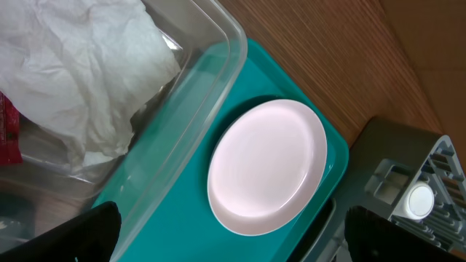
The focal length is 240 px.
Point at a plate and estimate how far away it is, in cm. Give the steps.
Position in the image: (267, 163)
Opposite edges: (226, 227), (307, 106)
Size in pixels = sqrt((307 - 226)^2 + (227 - 106)^2) = 146 px
True size: about 18.6 cm
Depth = focal length * true size / size in pixels = 240 * 18.6 / 146 = 30.6 cm
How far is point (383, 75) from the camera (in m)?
0.399
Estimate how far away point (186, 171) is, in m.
0.274
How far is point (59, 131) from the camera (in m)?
0.175
